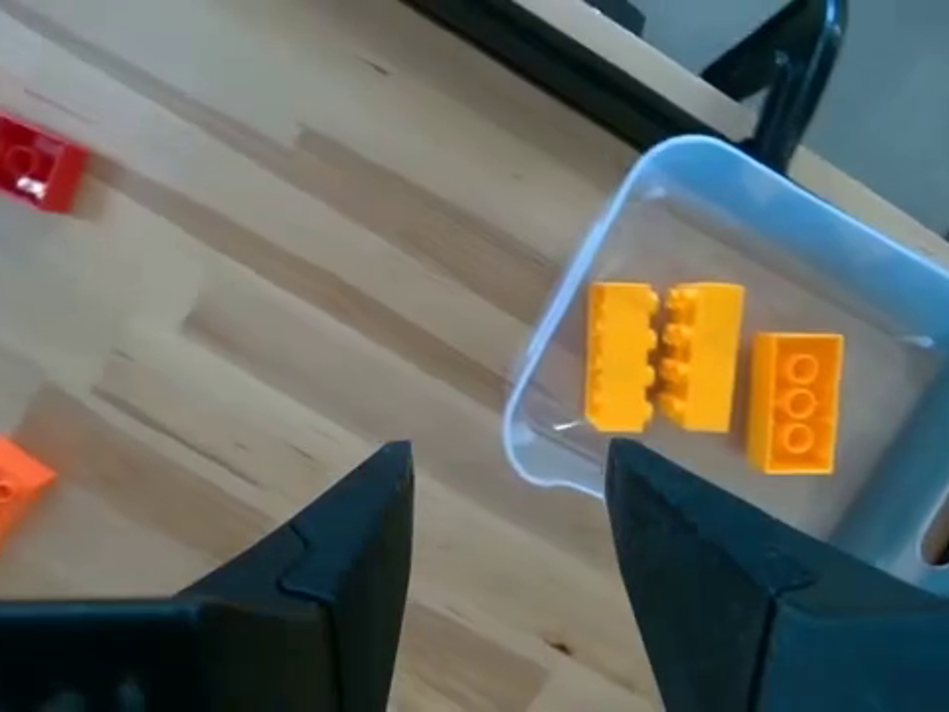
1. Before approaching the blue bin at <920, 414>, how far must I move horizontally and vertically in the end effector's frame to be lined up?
Right by 21.8 centimeters, then down by 8.0 centimeters
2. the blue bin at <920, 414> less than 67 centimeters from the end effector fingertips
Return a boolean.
True
